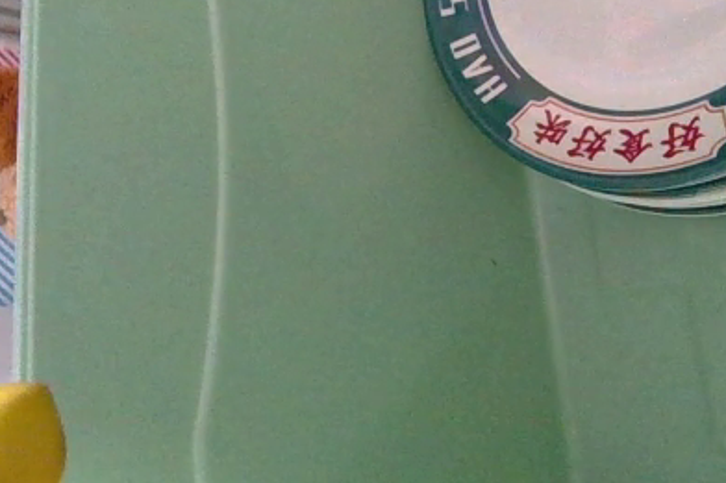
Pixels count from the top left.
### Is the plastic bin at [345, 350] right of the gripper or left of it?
Left, no doubt.

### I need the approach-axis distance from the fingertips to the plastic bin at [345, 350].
The plastic bin at [345, 350]: 11.0 centimetres.

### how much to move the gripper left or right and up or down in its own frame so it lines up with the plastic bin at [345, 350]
It's 2.2 centimetres to the left and 8.8 centimetres down in the gripper's frame.

